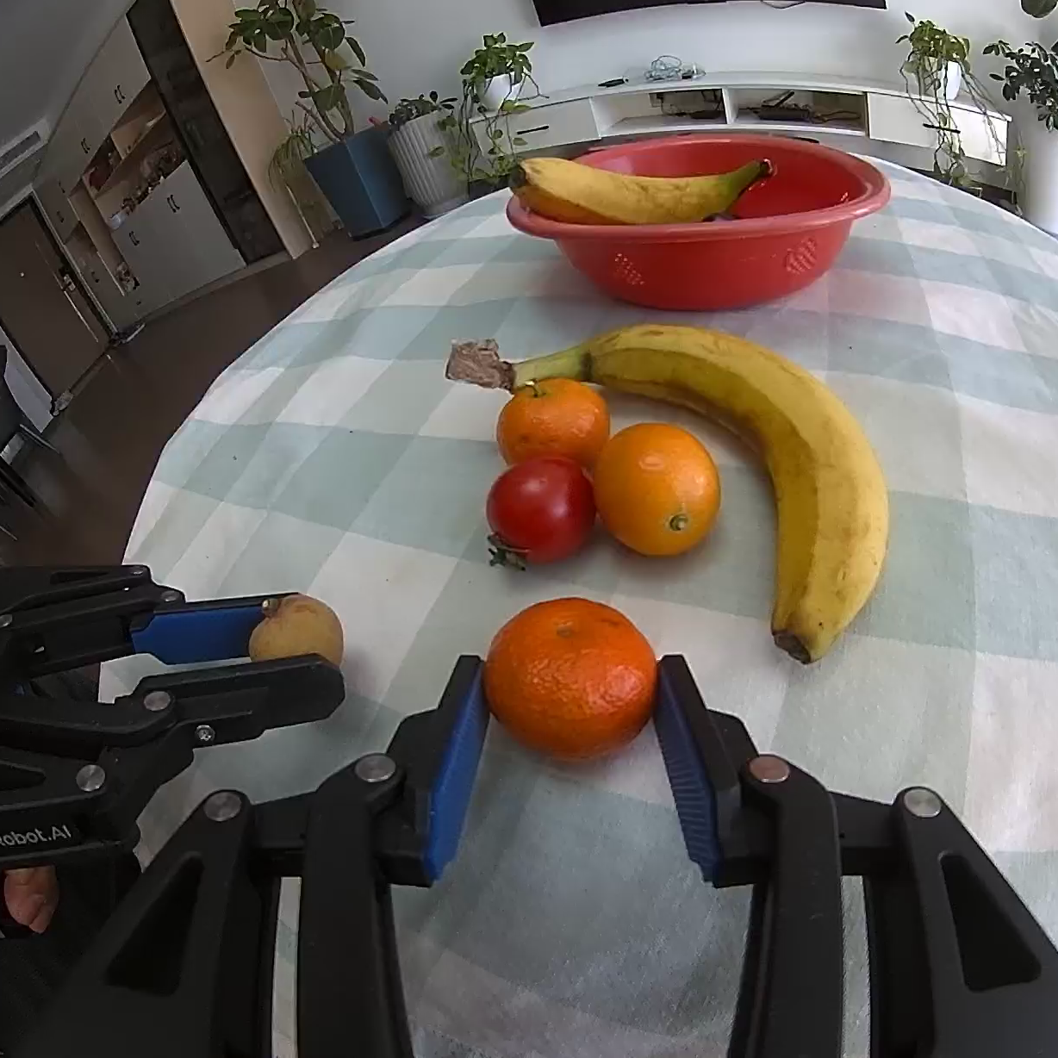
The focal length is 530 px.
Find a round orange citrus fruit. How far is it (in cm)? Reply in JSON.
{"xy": [569, 675], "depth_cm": 10.2}
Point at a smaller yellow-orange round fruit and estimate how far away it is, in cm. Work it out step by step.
Position in the image: (655, 476)
Edges: (656, 423), (656, 555)
Size in pixels = 555 − 423 = 132 px
Real size ≈ 3.5 cm
Depth = focal length × real size / size in pixels = 530 × 3.5 / 132 = 14.1 cm
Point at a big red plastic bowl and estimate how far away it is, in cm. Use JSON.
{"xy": [793, 220], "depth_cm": 15.2}
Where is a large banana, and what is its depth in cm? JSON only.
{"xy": [559, 189], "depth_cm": 20.1}
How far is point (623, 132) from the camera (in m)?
1.562
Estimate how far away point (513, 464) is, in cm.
16.5
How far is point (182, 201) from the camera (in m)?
2.248
